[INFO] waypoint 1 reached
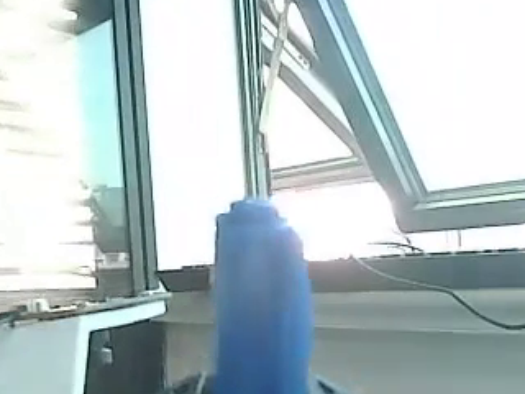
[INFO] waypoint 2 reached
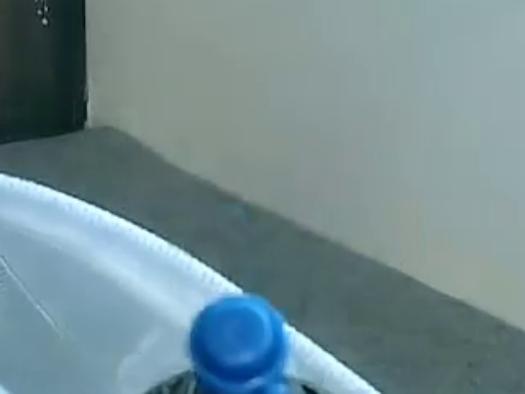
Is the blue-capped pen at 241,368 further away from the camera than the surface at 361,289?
no
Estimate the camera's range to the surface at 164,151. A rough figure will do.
68 cm
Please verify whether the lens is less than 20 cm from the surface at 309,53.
no
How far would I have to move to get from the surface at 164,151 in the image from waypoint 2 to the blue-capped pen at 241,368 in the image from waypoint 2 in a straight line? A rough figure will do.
58 cm
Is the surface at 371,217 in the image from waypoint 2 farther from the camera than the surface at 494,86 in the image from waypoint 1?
no
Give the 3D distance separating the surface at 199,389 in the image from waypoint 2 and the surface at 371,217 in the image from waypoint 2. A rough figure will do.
43 cm
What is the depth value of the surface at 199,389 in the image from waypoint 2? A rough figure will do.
11 cm
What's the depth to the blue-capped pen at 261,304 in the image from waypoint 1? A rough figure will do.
12 cm
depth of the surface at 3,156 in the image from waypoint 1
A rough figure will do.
69 cm
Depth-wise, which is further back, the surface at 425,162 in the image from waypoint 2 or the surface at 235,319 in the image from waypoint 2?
the surface at 425,162 in the image from waypoint 2
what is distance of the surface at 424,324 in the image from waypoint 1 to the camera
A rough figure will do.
50 cm
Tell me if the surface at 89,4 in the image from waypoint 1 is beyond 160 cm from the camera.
no
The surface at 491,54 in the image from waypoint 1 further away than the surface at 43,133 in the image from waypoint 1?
yes
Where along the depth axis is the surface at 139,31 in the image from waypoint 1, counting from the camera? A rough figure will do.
76 cm
